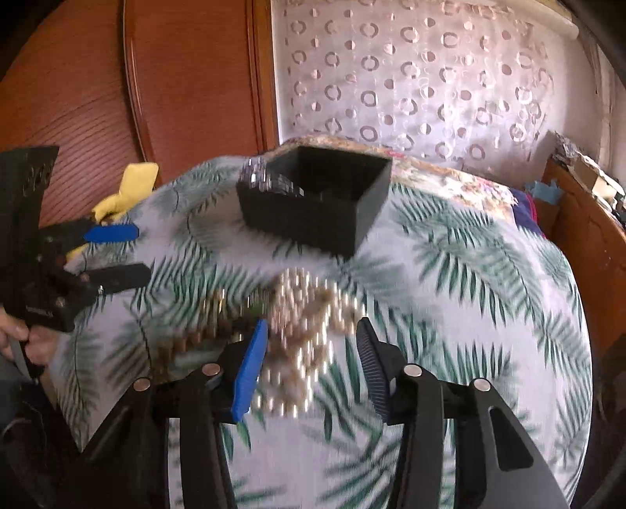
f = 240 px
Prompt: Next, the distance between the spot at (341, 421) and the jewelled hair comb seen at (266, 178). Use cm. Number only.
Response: 20.3

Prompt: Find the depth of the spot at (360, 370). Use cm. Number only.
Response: 14.4

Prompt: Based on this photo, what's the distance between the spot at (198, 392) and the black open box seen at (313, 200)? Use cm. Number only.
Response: 16.1

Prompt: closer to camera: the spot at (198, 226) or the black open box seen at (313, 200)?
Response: black open box seen at (313, 200)

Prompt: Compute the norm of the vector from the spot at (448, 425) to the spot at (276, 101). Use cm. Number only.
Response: 247.6

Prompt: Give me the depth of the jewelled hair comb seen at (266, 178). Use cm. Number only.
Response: 21.1

